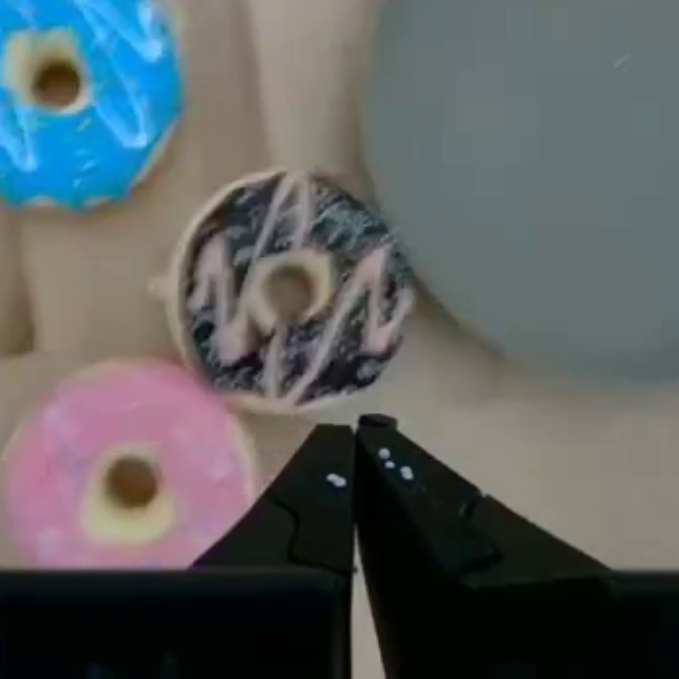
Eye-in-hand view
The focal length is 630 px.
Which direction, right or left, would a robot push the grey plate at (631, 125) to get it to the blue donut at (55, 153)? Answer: left
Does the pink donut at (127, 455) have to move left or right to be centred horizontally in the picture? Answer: right
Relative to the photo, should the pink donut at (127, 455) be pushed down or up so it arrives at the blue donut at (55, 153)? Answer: up
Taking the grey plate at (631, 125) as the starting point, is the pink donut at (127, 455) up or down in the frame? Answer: down
